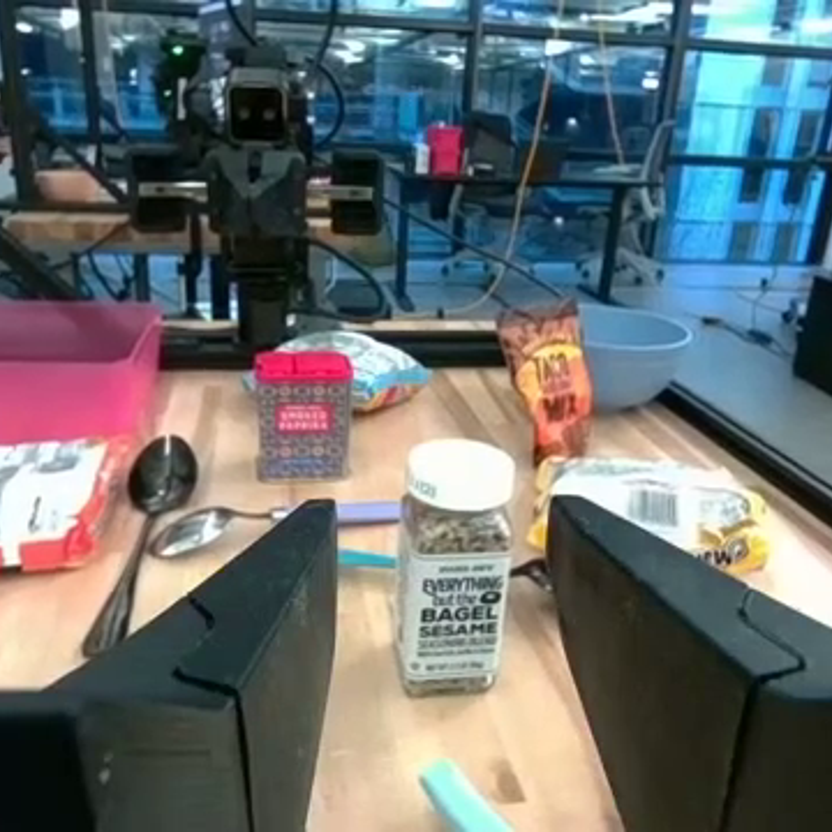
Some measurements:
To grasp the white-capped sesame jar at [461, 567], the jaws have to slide right.
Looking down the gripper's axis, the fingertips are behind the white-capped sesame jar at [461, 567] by 17cm.
